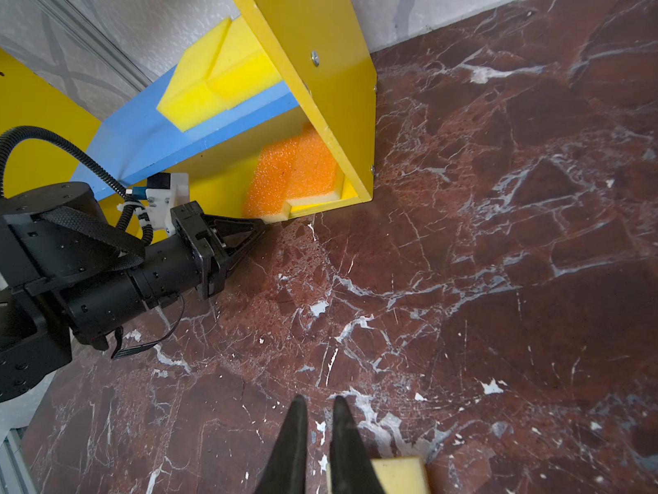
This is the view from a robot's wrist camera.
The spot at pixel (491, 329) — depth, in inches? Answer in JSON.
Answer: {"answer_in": 8.4}
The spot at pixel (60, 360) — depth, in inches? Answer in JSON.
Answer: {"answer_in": 8.3}
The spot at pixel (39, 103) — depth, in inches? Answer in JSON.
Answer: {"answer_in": 17.1}
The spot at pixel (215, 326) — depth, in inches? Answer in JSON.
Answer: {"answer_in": 13.9}
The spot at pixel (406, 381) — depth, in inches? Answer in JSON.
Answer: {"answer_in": 8.8}
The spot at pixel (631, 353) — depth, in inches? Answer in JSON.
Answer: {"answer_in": 7.0}
